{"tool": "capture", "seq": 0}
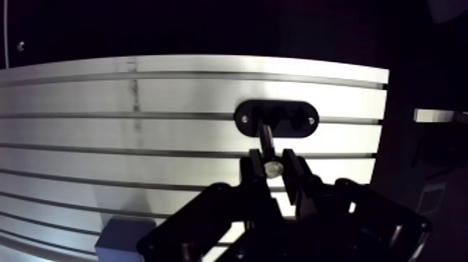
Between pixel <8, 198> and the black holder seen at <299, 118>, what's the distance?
51.6cm
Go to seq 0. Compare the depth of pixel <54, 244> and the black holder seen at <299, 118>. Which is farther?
Pixel <54, 244>
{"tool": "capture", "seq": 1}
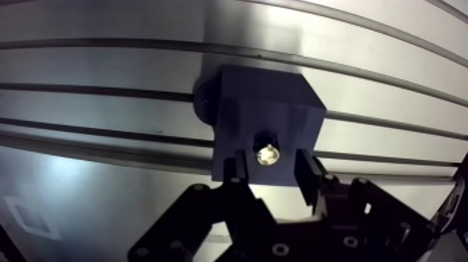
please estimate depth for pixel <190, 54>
22.6cm
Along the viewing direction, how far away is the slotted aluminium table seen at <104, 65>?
22.9cm
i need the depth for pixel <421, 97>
24.3cm
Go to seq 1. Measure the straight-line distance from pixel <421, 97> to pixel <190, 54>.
25.8cm
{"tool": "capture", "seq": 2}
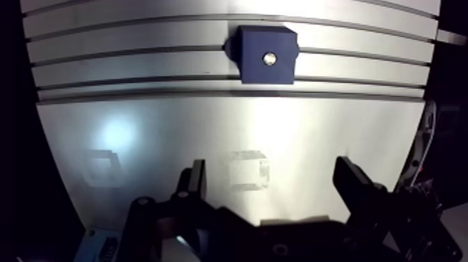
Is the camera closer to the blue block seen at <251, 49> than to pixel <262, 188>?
Yes
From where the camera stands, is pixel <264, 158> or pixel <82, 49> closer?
Pixel <82, 49>
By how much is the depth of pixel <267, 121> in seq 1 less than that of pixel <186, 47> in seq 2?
23.3cm
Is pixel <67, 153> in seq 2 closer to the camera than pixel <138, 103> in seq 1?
No
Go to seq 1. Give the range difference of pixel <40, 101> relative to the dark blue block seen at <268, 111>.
7.0cm
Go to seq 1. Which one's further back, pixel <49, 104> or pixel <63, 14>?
Pixel <49, 104>
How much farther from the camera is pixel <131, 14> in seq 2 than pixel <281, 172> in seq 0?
20.4cm
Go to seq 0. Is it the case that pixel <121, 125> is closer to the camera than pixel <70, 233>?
Yes
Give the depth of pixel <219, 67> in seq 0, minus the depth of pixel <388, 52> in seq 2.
-9.7cm
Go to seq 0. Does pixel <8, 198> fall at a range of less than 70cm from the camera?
Yes
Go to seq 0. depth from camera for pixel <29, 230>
38.9cm
